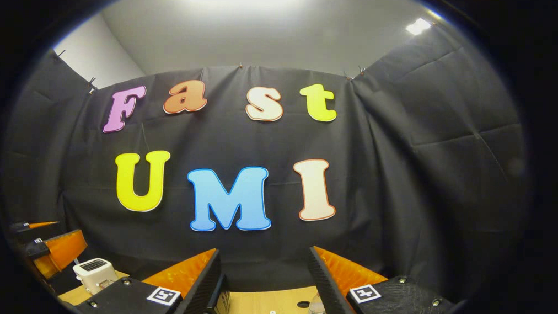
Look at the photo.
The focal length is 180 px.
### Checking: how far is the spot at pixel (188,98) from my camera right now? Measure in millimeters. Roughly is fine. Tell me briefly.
Close to 743 millimeters.

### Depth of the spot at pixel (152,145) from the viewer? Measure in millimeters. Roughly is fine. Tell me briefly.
658 millimeters.

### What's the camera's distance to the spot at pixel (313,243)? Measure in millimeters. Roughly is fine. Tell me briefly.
It's about 658 millimeters away.

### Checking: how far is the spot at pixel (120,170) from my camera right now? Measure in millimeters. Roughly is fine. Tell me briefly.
It's about 571 millimeters away.

